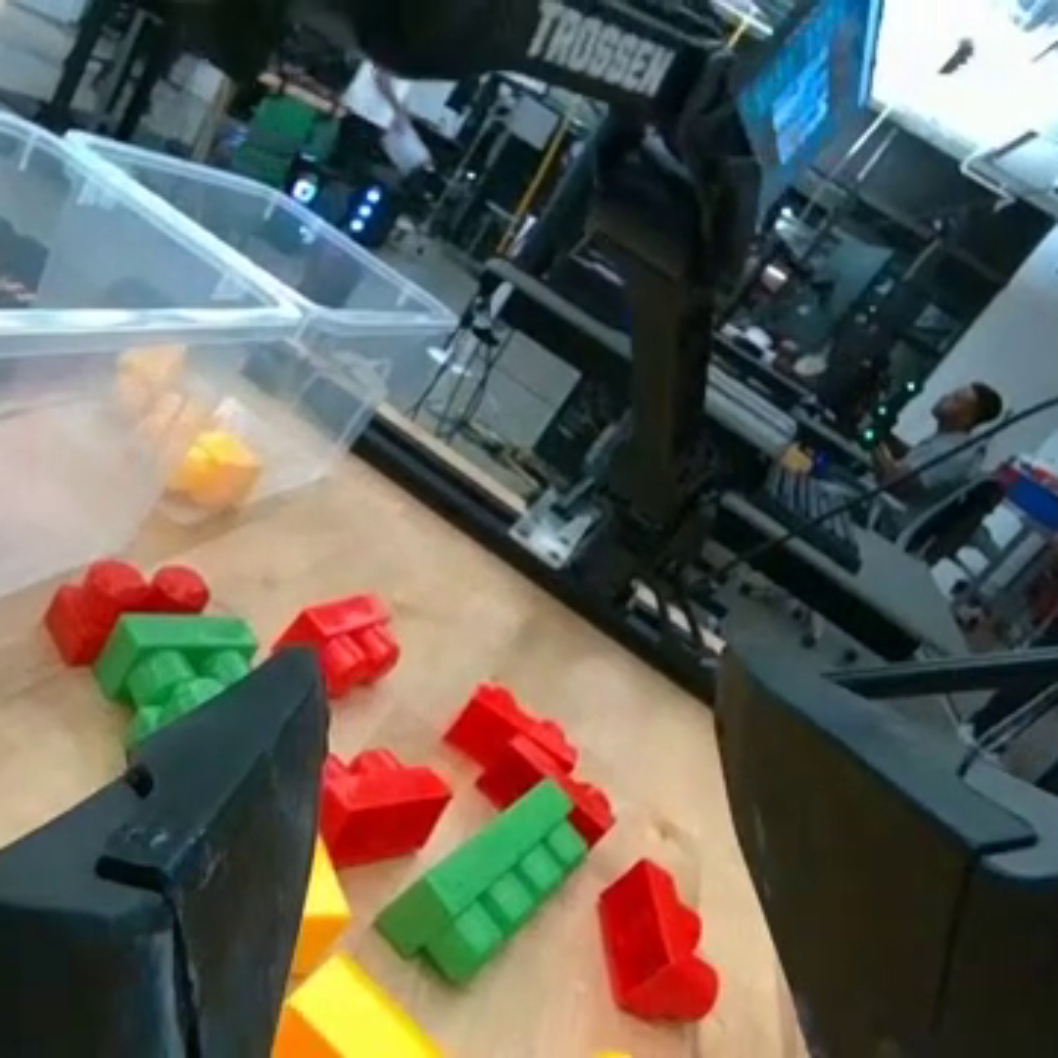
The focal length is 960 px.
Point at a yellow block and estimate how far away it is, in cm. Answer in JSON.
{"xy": [342, 1018], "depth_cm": 29.0}
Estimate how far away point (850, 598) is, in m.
1.125
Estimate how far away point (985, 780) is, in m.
0.068
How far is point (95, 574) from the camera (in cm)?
40.5
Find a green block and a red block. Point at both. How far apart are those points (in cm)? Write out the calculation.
Green block: pixel (504, 850), depth ≈ 40.7 cm
Red block: pixel (380, 794), depth ≈ 39.2 cm
Gap in the image plane ≈ 5.9 cm
Depth gap = 40.7 - 39.2 = 1.5 cm
Straight-line distance = sqrt(gap in the image plane^2 + depth gap^2) = sqrt(5.9^2 + 1.5^2) = 6.1 cm
